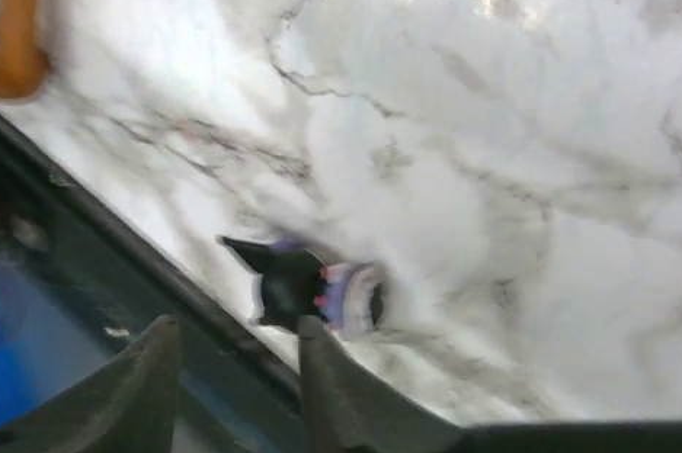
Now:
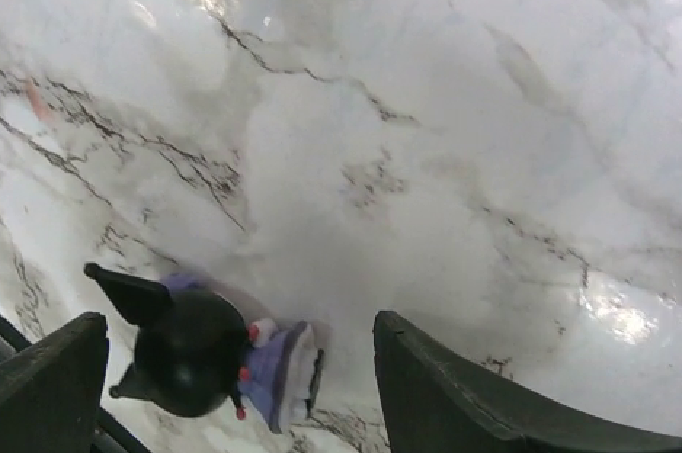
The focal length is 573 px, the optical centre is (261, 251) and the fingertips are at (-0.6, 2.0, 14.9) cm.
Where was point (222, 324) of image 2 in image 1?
[307, 271]
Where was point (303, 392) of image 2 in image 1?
[364, 312]
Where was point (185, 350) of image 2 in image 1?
[287, 289]
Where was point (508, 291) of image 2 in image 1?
[494, 228]
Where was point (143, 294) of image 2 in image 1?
[256, 254]
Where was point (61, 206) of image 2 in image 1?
[210, 200]
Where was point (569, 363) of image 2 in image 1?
[551, 278]
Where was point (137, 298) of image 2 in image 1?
[253, 257]
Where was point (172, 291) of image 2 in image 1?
[274, 251]
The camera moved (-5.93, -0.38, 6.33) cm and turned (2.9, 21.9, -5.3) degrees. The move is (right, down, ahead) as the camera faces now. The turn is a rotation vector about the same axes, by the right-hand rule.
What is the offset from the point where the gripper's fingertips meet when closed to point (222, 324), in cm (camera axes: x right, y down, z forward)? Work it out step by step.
Match in image 1: (307, 271)
Lens distortion: small
With the camera's turn undone = (307, 271) rotated by (-2.9, -21.9, 5.3) degrees = (79, 296)
Parallax in x = 79 - 222 = -143 px
Pixels from centre = 79 - 261 = -182 px
Depth = (focal length * move right - pixels from centre * move ahead) / parallax = (573 * (-5.93) - (-182) * 6.33) / (-143) = (-3397.89 - (-1152.06)) / (-143) = -2245.83 / (-143) = 15.7 cm
Right of the camera = (x - centre x) * depth / focal length = (222 - 261) * 15.7 / 573 = -1.1 cm
Down from the camera = (y - centre y) * depth / focal length = (324 - 251) * 15.7 / 573 = 2.0 cm
From the fingertips = (right, down, depth) - fingertips = (-1.1, 2.0, 15.7) - (-0.6, 2.0, 14.9) = (-0.5, 0.0, 0.8) cm
Is that point where the fingertips would close? yes
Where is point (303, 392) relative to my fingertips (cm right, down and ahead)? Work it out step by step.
Match in image 1: (364, 312)
Lens distortion: small
With the camera's turn undone = (364, 312) rotated by (-2.9, -21.9, 5.3) degrees = (135, 341)
Parallax in x = 135 - 303 = -168 px
Pixels from centre = 135 - 261 = -126 px
Depth = (focal length * move right - pixels from centre * move ahead) / parallax = (573 * (-5.93) - (-126) * 6.33) / (-168) = (-3397.89 - (-797.58)) / (-168) = -2600.31 / (-168) = 15.5 cm
Right of the camera = (x - centre x) * depth / focal length = (303 - 261) * 15.5 / 573 = 1.1 cm
Down from the camera = (y - centre y) * depth / focal length = (392 - 251) * 15.5 / 573 = 3.8 cm
From the fingertips = (right, down, depth) - fingertips = (1.1, 3.8, 15.5) - (-0.6, 2.0, 14.9) = (1.7, 1.8, 0.6) cm
Is that point where the fingertips would close? maybe
